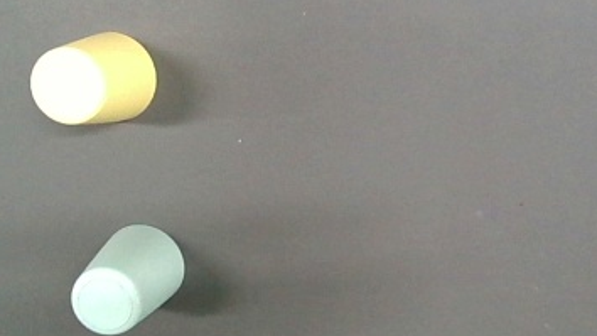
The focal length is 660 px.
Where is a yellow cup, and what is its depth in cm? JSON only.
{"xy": [96, 80], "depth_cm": 47.5}
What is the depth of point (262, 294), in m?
0.593
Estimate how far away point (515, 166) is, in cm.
56.1
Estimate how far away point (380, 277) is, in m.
0.586
